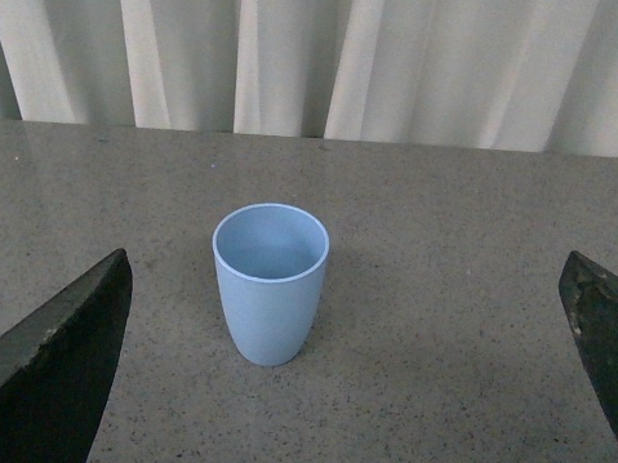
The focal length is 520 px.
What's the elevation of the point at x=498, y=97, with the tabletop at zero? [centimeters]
7.4

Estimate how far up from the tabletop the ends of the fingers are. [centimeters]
26.1

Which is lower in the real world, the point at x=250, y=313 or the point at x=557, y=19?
point at x=250, y=313

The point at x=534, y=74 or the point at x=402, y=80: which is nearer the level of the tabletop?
point at x=402, y=80

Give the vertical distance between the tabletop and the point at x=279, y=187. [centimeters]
0.0

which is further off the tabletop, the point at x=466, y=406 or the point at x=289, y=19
point at x=289, y=19

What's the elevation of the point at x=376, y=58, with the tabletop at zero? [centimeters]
11.9

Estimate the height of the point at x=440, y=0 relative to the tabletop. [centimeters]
18.8

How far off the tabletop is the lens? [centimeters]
33.2

